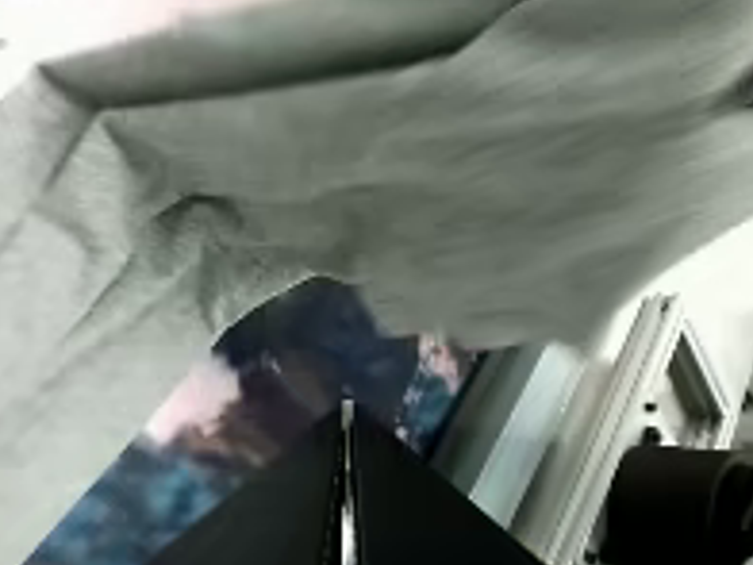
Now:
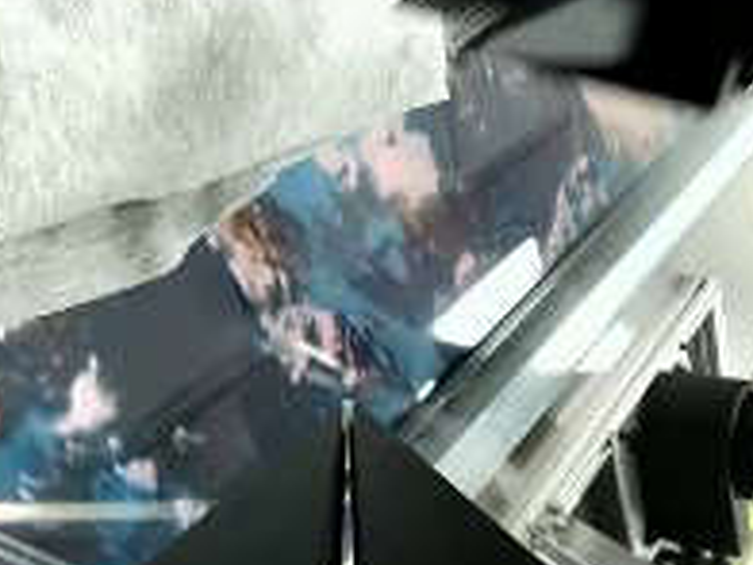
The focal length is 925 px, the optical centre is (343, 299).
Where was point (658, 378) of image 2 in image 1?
[624, 462]
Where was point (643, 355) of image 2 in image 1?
[606, 432]
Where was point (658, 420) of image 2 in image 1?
[633, 519]
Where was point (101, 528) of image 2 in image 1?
out of view
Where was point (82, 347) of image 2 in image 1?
out of view
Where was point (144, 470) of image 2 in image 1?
out of view
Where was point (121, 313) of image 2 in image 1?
out of view
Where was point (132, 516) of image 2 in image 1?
out of view
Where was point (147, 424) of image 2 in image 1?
out of view
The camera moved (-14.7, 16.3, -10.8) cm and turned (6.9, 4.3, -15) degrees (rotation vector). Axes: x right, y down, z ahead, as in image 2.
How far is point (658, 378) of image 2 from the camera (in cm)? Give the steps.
Same point in image 1: (624, 462)
Lens distortion: small
With the camera's turn undone = (624, 462) rotated by (-6.9, -4.3, 15) degrees = (492, 635)
Shift in y = 635 - 378 = 257 px
Pixels from centre = 635 - 299 = 336 px
Depth = (focal length × move down - pixels from centre × move ahead) / shift = (925 × 16.3 - 336 × (-10.8)) / 257 = (15077.5 - (-3628.8)) / 257 = 18706.3 / 257 = 72.8 cm
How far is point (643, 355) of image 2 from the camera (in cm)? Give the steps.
Same point in image 1: (606, 432)
Lens distortion: small
With the camera's turn undone = (606, 432) rotated by (-6.9, -4.3, 15) degrees = (481, 600)
Shift in y = 600 - 355 = 245 px
Pixels from centre = 600 - 299 = 301 px
Depth = (focal length × move down - pixels from centre × move ahead) / shift = (925 × 16.3 - 301 × (-10.8)) / 245 = (15077.5 - (-3250.8)) / 245 = 18328.3 / 245 = 74.8 cm
